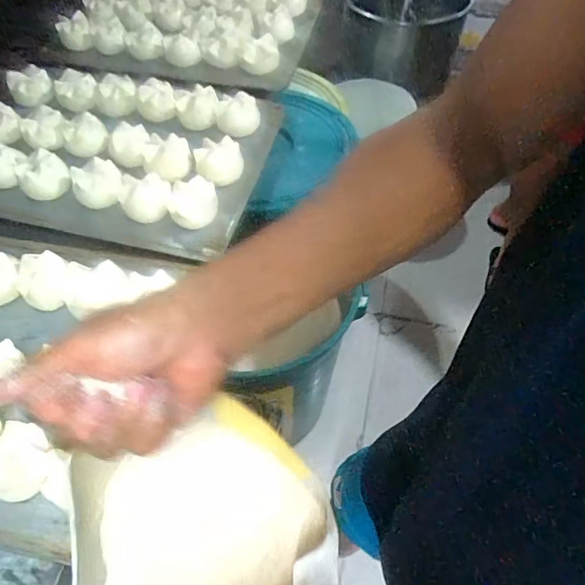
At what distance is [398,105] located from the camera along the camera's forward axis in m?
1.670

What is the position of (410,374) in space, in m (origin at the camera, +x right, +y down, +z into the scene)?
(0.322, 0.227, 1.347)

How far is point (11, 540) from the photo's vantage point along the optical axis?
15.49 inches

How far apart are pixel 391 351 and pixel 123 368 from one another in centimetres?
115.3

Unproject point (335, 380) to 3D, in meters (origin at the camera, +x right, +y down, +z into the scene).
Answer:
(0.114, 0.236, 1.301)

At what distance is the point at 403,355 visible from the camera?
4.439 ft

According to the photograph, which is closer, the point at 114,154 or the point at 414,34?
the point at 114,154

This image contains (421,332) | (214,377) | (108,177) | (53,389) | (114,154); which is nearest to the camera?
(53,389)

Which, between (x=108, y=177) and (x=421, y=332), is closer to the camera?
(x=108, y=177)

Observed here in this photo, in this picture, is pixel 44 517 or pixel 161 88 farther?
pixel 161 88

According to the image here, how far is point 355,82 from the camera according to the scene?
157.2 centimetres

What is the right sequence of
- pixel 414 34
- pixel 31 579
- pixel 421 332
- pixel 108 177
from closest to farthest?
1. pixel 31 579
2. pixel 108 177
3. pixel 421 332
4. pixel 414 34

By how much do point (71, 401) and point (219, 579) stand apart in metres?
0.158

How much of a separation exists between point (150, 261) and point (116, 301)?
7.8cm

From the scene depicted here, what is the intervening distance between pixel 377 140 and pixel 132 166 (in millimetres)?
423

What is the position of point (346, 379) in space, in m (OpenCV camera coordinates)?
(0.145, 0.235, 1.307)

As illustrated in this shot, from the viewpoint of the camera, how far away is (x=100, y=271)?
1.726 feet

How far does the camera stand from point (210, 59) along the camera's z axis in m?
0.803

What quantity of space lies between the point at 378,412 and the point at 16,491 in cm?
101.9

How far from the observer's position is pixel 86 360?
0.817 ft

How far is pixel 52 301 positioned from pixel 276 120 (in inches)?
16.07

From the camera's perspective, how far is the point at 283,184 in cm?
104.7

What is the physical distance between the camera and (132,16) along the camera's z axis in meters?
0.858
